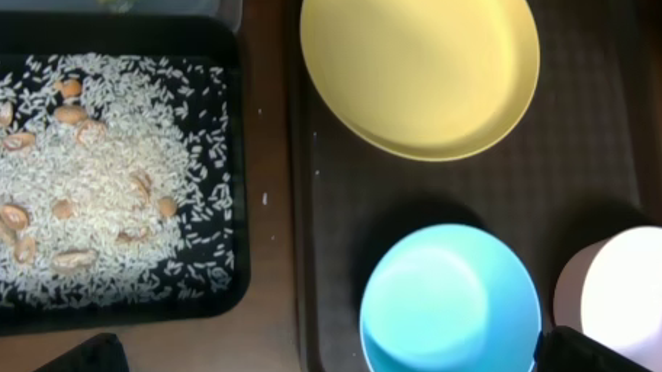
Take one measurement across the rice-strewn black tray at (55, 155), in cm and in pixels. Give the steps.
Actual size ≈ 19.0 cm
Edges: (55, 15), (55, 329)
Apparent size = 329 - 15 = 314 px
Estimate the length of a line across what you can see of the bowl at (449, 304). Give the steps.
Actual size ≈ 11.5 cm
Edges: (360, 324), (540, 324)
Apparent size = 540 - 360 = 180 px
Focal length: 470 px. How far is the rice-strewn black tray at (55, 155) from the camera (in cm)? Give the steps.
Depth = focal length · actual size / apparent size = 470 · 19.0 / 314 = 28.4 cm
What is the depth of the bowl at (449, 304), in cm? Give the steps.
Depth = focal length · actual size / apparent size = 470 · 11.5 / 180 = 30.0 cm
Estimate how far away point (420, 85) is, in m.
0.356
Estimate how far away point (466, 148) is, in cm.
34.5
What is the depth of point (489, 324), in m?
0.323
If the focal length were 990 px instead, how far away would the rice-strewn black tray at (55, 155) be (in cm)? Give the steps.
Depth = focal length · actual size / apparent size = 990 · 19.0 / 314 = 59.9 cm
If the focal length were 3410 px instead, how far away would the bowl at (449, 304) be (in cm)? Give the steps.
Depth = focal length · actual size / apparent size = 3410 · 11.5 / 180 = 217.9 cm
